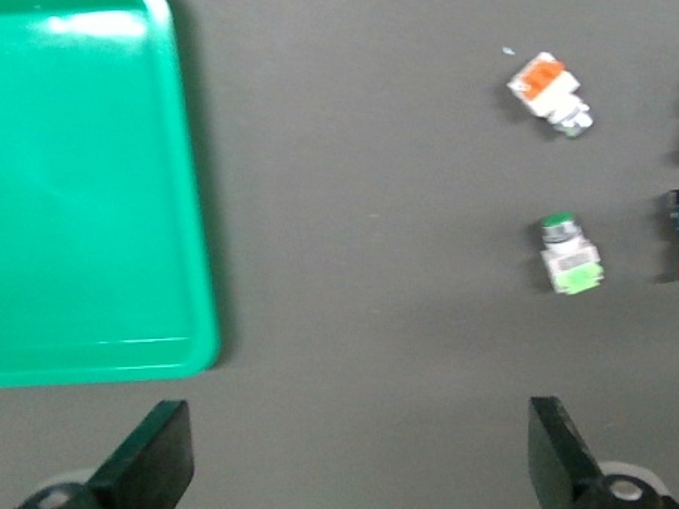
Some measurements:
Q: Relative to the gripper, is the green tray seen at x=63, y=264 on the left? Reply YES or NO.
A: YES.
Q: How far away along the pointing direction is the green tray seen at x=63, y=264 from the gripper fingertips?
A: 33.6 centimeters.
